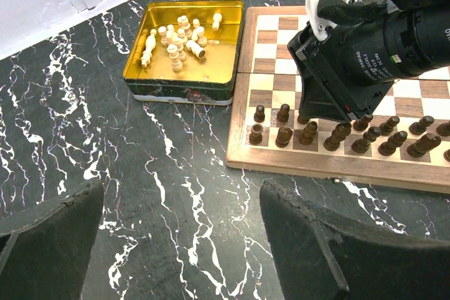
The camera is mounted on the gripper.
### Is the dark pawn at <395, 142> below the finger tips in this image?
no

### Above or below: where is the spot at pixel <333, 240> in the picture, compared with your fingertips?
below

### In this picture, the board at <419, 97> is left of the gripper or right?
right

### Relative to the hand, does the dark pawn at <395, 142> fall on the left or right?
right

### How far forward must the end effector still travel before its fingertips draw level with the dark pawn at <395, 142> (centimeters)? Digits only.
11.9

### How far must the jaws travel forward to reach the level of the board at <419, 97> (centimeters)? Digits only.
19.3

